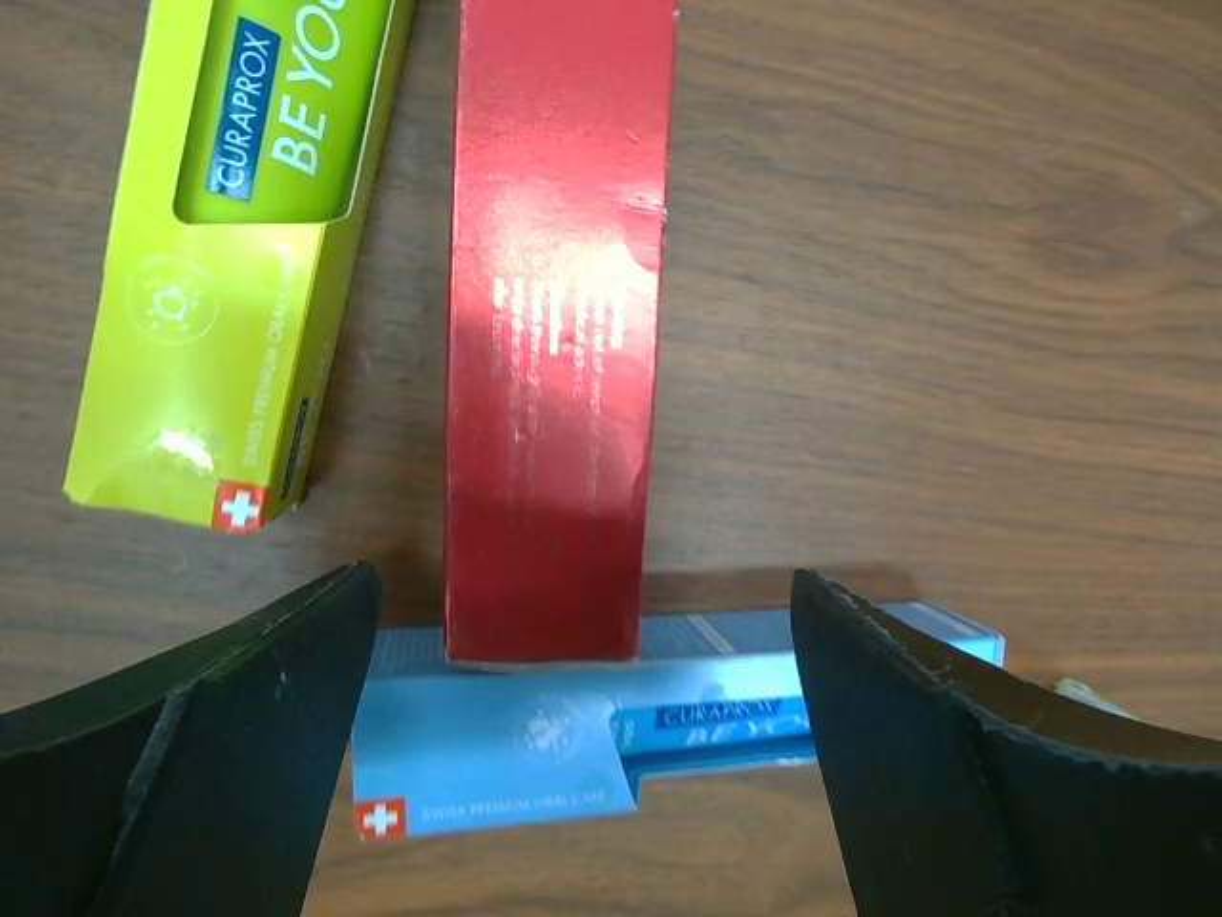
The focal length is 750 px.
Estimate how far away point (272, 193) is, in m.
0.141
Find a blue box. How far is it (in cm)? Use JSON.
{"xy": [461, 749], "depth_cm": 16.1}
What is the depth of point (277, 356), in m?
0.141
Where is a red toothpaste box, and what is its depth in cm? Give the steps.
Position in the image: (562, 132)
Edge pixels: (450, 325), (656, 335)
Apparent size = √((656 - 450)² + (335 - 325)²) = 206 px
Real size ≈ 3.9 cm
Distance from the camera = focal length × real size / apparent size = 750 × 3.9 / 206 = 14.2 cm
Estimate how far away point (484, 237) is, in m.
0.135
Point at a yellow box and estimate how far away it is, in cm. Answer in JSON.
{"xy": [249, 151], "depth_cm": 13.9}
